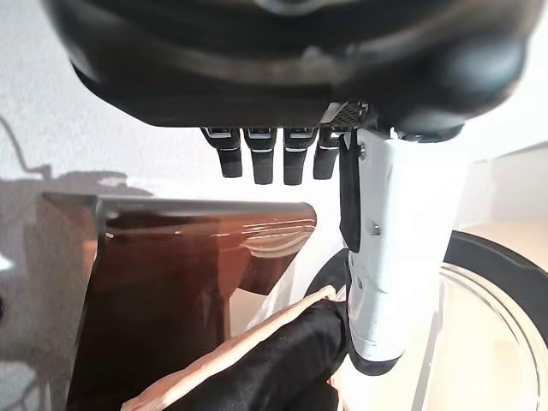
depth check: the point at 437,199 beyond the point at 276,359? True or false?
False
How far back from the lens is the point at 441,235?
77 millimetres
What depth would a depth sensor at the camera report for the point at 408,261?
82 millimetres
